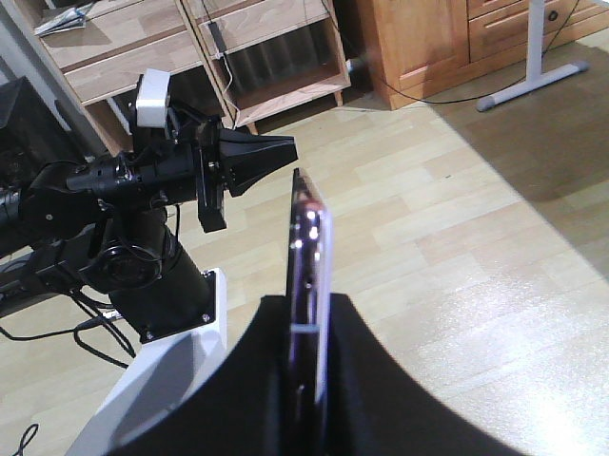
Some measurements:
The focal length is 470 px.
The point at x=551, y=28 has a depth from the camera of 211.3 cm.
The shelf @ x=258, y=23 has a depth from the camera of 199.8 cm.
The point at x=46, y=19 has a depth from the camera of 193.8 cm.
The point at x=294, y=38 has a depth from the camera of 244.6 cm.
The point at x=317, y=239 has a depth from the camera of 9.3 cm.
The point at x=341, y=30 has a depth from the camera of 234.1 cm.
